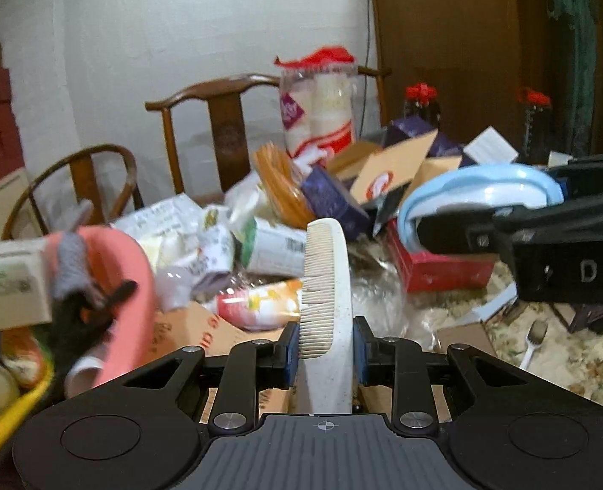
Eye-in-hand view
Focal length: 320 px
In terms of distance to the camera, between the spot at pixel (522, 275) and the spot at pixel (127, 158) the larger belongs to the spot at pixel (127, 158).
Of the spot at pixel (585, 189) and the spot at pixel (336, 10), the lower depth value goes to the spot at pixel (585, 189).
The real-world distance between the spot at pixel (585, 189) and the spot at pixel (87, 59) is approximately one thousand six hundred twenty millimetres.
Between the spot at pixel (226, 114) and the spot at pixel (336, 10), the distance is eight hundred twenty-five millimetres.
